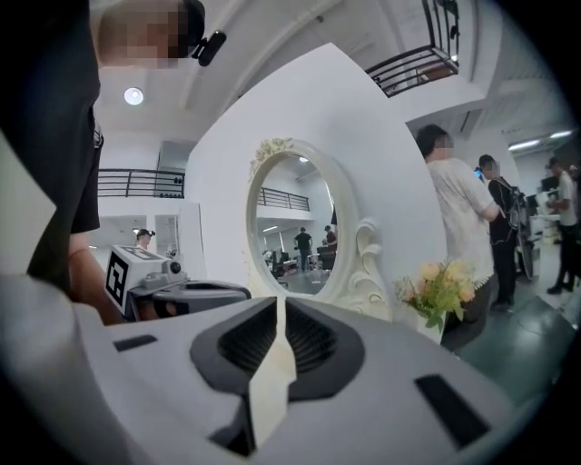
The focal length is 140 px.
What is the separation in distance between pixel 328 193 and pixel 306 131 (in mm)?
250

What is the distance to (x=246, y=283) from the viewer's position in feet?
2.470

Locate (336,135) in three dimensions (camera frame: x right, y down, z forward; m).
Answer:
(0.149, -0.293, 0.358)

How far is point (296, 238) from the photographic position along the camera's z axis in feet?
1.715

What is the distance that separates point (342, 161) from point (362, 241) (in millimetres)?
230

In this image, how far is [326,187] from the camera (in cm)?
39.8

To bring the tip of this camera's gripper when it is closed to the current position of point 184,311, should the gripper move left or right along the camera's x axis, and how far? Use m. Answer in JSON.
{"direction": "left", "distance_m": 0.094}

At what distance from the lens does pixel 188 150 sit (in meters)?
3.582

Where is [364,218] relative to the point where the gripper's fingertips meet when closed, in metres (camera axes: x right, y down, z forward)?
(0.201, -0.086, 0.213)

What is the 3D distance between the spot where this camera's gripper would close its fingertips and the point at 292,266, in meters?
0.441

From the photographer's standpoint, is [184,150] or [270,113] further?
[184,150]

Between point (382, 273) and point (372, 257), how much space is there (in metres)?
0.049

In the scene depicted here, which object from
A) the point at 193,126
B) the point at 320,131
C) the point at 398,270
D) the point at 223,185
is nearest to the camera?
the point at 398,270

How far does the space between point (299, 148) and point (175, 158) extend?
5022 mm

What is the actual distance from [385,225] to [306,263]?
291mm

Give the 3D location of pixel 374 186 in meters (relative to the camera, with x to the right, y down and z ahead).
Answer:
(0.220, -0.113, 0.305)

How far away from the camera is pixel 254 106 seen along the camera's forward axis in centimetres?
68.1

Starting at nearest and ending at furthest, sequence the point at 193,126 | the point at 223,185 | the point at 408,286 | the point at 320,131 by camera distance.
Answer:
the point at 408,286
the point at 320,131
the point at 223,185
the point at 193,126

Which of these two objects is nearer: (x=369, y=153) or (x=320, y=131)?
(x=369, y=153)

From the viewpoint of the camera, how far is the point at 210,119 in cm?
362.0

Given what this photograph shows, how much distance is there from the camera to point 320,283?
0.433 m

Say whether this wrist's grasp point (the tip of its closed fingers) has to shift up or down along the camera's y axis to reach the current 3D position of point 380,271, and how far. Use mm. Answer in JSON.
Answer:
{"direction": "down", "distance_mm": 44}

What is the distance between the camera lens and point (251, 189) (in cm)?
63.3

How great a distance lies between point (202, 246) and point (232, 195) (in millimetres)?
1081

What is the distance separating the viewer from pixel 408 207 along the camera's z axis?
26.0 cm

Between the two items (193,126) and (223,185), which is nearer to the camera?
(223,185)

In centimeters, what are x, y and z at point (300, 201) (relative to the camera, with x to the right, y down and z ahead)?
(4.9, -11.1, 49.4)
